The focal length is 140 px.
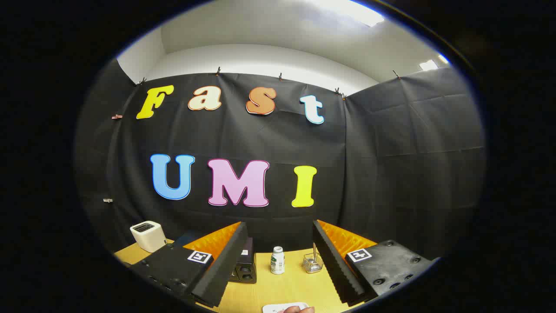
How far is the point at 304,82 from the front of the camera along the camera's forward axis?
1.114 metres

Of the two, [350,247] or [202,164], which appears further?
[202,164]

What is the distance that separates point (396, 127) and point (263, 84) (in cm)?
102.5

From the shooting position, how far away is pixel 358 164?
0.940 metres

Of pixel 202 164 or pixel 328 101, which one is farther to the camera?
pixel 328 101

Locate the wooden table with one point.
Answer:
[278, 289]

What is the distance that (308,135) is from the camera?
96.9 cm

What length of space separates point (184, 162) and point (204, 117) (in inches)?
13.99

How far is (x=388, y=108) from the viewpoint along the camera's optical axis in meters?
0.737

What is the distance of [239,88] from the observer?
88.0cm

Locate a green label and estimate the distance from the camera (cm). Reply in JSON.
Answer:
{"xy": [277, 260], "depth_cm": 43.4}

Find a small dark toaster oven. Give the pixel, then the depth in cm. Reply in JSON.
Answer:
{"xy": [246, 262], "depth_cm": 35.6}

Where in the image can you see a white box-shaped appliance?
(148, 236)

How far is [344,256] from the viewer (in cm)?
6.7

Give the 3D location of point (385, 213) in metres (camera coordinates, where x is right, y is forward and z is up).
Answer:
(0.664, 0.680, -0.376)

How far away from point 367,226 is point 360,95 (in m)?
1.209

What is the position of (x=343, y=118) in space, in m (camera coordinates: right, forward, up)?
(0.536, 1.098, 0.430)

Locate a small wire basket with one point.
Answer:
(312, 262)

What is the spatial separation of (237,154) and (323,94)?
93.2cm

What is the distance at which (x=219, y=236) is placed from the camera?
0.337 feet

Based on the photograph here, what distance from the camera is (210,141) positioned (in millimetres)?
784

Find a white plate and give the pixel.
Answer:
[278,308]

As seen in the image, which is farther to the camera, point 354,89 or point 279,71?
point 354,89
